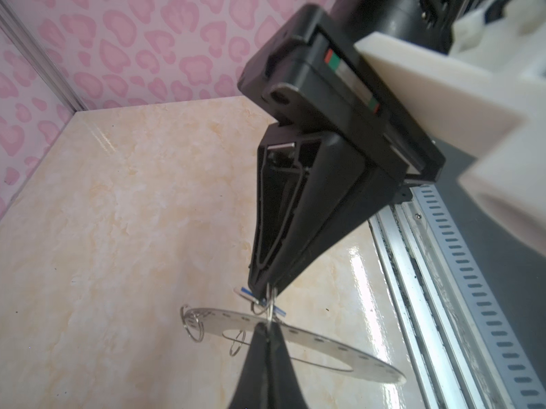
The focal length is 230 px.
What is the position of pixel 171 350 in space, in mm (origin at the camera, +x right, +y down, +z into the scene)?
(-138, 183, 304)

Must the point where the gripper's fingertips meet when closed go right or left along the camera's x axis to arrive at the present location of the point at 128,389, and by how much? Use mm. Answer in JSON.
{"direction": "left", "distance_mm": 179}

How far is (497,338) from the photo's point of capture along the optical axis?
0.961 feet

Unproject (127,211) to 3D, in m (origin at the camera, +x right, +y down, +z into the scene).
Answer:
(-0.281, 0.012, 0.433)

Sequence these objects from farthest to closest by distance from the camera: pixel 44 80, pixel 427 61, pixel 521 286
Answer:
pixel 44 80 > pixel 521 286 > pixel 427 61

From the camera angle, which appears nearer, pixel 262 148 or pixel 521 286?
pixel 262 148

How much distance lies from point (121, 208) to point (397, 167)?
1.588ft

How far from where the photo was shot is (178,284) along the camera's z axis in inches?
13.84

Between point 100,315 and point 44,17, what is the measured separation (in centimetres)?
64.6

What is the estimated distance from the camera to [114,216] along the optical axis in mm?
428

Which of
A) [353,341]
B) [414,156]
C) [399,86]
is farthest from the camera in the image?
[353,341]

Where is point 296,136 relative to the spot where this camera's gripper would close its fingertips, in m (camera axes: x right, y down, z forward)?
(0.015, -0.080, 0.012)

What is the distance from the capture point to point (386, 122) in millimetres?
97

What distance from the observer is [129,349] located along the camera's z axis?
1.005 ft

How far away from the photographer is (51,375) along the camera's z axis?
294 millimetres

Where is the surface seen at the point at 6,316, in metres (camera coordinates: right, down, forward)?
(-0.411, 0.161, 0.338)

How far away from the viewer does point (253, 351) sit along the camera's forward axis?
76 mm

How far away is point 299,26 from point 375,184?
0.065 metres

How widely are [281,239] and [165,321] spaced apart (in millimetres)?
302

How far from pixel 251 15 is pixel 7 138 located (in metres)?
0.613

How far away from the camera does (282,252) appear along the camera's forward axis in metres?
0.105

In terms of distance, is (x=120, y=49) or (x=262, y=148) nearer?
(x=262, y=148)

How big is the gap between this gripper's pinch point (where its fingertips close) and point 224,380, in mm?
250

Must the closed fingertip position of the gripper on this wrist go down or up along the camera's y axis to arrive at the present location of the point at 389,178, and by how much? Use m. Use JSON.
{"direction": "up", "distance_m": 0.062}

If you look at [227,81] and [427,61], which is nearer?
[427,61]

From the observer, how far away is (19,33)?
508 millimetres

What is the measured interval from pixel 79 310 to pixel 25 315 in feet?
0.281
